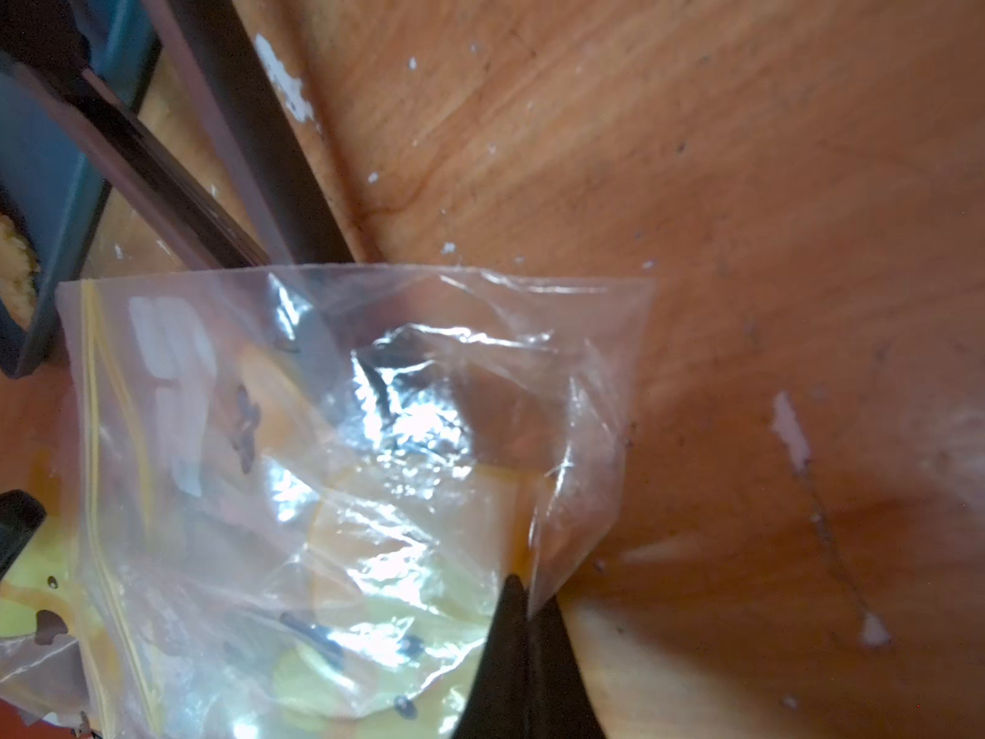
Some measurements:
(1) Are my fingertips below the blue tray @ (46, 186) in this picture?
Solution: Yes.
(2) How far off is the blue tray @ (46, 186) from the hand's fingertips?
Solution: 0.281 m.
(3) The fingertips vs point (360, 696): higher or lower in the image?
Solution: Higher.
